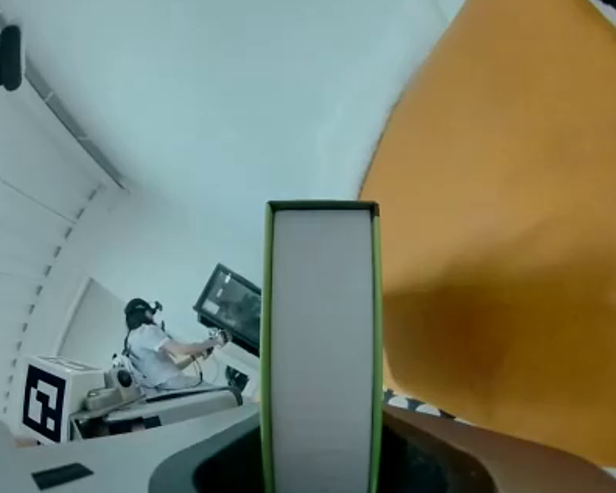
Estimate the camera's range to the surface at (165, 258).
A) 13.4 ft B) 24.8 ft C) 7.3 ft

C) 7.3 ft

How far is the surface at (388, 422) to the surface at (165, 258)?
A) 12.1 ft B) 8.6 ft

B) 8.6 ft

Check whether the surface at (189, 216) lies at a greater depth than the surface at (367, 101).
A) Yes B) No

A) Yes

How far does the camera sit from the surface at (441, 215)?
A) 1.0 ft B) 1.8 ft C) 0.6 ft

C) 0.6 ft

